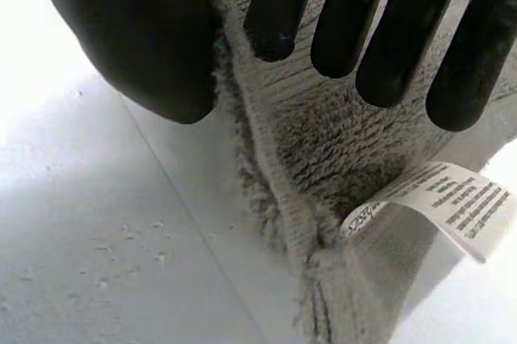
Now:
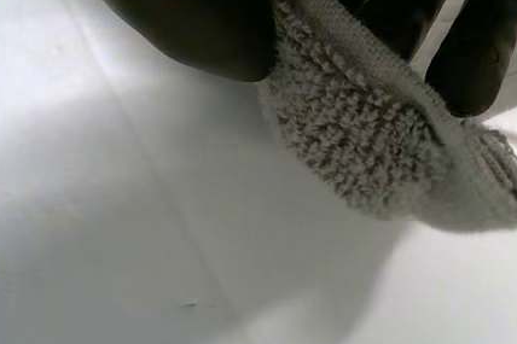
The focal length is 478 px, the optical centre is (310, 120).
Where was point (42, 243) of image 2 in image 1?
[68, 341]
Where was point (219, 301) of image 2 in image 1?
out of view
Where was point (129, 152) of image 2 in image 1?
[167, 211]
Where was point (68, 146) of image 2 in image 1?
[93, 210]
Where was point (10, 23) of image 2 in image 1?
[18, 63]
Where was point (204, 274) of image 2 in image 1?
out of view
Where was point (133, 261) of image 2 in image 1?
out of view
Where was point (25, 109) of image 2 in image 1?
[40, 167]
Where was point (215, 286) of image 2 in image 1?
out of view
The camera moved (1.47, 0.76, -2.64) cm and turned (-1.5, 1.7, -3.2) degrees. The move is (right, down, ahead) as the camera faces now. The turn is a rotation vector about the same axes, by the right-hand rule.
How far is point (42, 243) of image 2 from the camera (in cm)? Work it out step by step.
Match in image 1: (68, 341)
Lens distortion: small
With the camera's turn undone = (68, 341) rotated by (1.5, -1.7, 3.2) degrees = (41, 315)
Disparity in y = 315 - 243 = 72 px
Pixels from centre = 315 - 120 = 195 px
Depth = (focal length × move down - pixels from centre × move ahead) / disparity = (478 × 0.76 - 195 × (-2.64)) / 72 = (363.28 - (-514.8)) / 72 = 878.08 / 72 = 12.2 cm
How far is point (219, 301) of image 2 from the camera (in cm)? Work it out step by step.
Match in image 1: out of view, so can't triangulate
Depth by eye ≈ 13.7 cm
